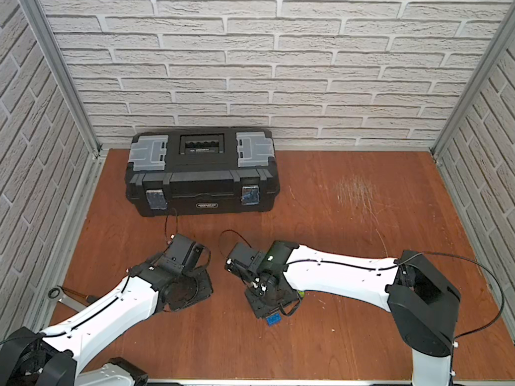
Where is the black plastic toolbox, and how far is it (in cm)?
(186, 172), 93.4 cm
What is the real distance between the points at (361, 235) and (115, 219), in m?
0.713
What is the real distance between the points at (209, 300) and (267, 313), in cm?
19.8
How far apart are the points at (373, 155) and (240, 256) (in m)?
0.730
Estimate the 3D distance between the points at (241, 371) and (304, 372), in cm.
13.9
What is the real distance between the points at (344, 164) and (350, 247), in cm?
30.4
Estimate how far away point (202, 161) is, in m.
0.961
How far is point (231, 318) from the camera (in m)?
0.875
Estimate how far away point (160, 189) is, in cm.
94.2
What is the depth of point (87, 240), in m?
1.009
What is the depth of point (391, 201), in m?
1.098
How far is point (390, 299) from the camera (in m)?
0.473
